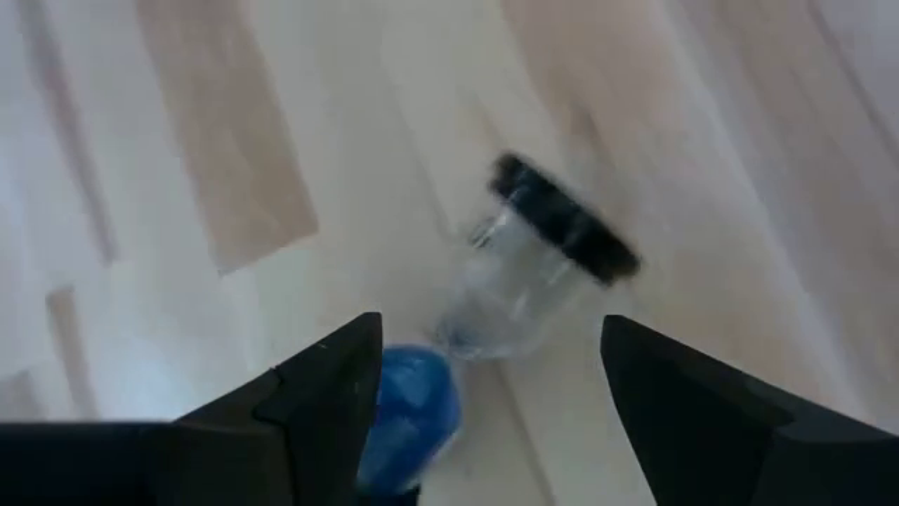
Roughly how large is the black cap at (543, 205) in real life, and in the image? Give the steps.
True size ~ 4.1 cm
Opposite edges: (495, 167), (630, 275)
Apparent size = sqrt((630 - 495)**2 + (275 - 167)**2) = 173 px
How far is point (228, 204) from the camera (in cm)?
17.3
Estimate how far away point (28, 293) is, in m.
0.20
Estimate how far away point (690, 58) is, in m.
0.13
